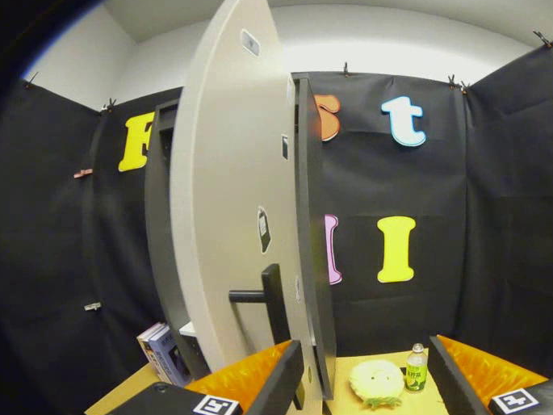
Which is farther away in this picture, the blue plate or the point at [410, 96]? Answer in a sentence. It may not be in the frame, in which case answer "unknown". unknown
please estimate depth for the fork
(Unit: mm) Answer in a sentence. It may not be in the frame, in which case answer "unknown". unknown
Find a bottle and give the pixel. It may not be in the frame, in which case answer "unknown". [416, 367]
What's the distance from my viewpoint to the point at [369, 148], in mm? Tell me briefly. Looks like 1042 mm.
